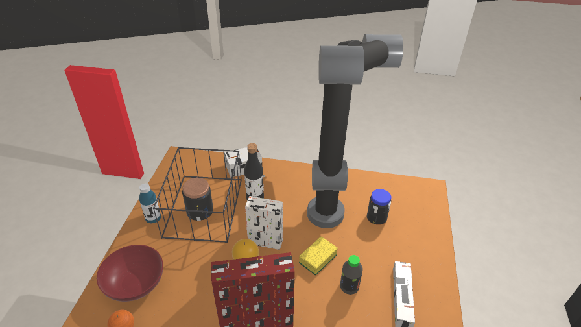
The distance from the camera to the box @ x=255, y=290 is 101 centimeters.
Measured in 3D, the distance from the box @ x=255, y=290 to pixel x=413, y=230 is 64 centimeters.
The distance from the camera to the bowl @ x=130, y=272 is 130 centimeters.
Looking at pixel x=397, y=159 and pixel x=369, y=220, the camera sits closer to pixel x=369, y=220.
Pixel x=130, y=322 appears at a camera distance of 114 centimeters.
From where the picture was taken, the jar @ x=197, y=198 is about 139 centimeters away.
